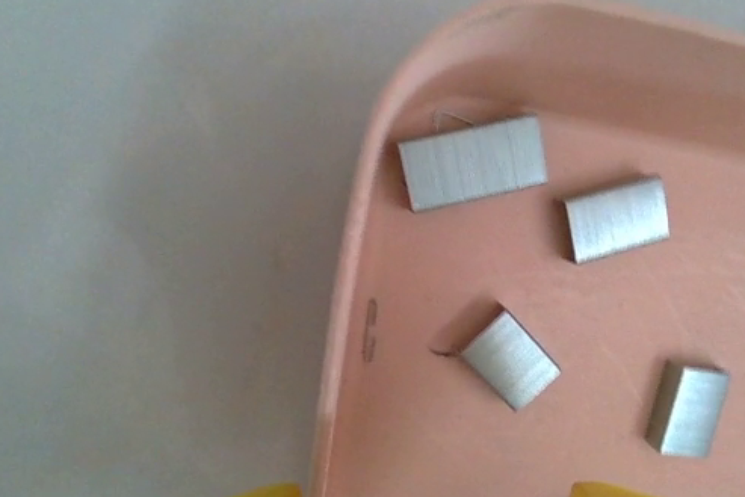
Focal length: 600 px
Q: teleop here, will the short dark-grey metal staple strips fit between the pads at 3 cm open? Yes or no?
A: Yes.
